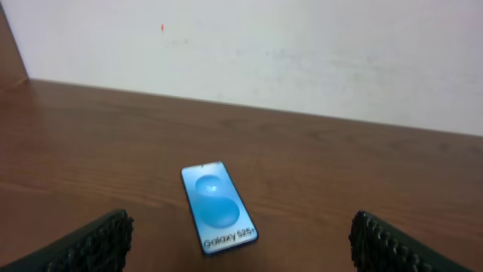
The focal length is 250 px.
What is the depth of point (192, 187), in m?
0.37
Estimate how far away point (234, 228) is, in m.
0.32
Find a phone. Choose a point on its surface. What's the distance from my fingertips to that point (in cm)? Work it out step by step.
Where the fingertips would meet: at (240, 223), depth ≈ 9.5 cm
Phone: at (223, 223), depth ≈ 32.5 cm
Ahead = object depth - fingertip depth = 32.5 - 9.5 = 23.0 cm
Right of the fingertips ≈ -2.5 cm
Down from the fingertips ≈ 8.1 cm
Total distance = sqrt(ahead^2 + right^2 + down^2) = sqrt(23.0^2 + (-2.5)^2 + 8.1^2) = 24.5 cm
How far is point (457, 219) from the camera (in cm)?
39.6
